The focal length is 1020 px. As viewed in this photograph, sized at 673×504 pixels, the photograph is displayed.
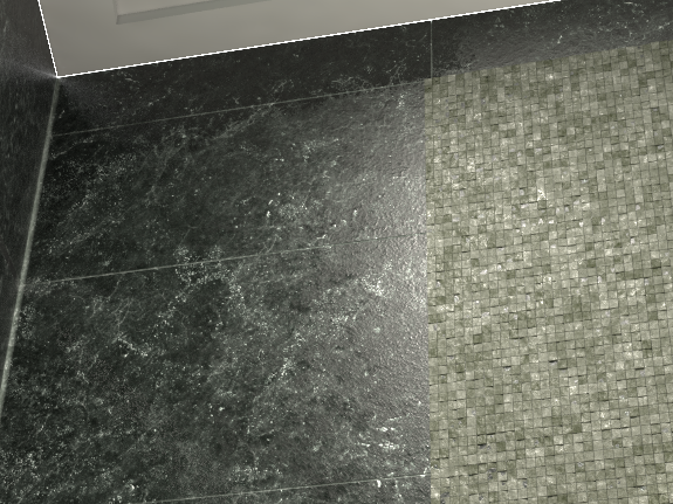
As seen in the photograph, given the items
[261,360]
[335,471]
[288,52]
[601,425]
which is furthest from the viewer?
[288,52]

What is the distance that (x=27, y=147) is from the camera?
272 cm

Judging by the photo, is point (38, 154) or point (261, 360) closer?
point (261, 360)

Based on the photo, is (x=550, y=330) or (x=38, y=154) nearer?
(x=550, y=330)

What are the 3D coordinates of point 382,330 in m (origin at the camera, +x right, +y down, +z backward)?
(0.10, 0.18, -2.34)

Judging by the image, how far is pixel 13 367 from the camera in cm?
266

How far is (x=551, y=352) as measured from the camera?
2165 millimetres

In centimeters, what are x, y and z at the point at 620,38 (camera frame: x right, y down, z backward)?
(69, -53, -242)

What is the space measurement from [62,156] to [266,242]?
665 millimetres

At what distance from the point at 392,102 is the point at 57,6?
84cm

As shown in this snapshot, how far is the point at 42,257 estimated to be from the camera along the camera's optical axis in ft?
9.08

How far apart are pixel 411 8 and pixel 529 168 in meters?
0.56

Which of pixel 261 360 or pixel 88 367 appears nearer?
pixel 261 360

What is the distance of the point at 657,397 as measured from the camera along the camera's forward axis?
6.70 feet

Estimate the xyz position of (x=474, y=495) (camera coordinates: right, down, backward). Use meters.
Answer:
(0.28, 0.50, -2.11)

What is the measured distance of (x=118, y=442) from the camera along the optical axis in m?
2.47

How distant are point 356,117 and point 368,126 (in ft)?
0.15

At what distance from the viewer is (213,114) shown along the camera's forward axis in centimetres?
277

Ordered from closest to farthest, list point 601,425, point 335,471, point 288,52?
point 601,425, point 335,471, point 288,52

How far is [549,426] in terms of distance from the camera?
2.10m

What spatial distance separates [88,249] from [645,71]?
1.44 meters

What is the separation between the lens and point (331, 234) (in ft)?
8.18

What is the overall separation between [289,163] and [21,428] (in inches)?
33.8
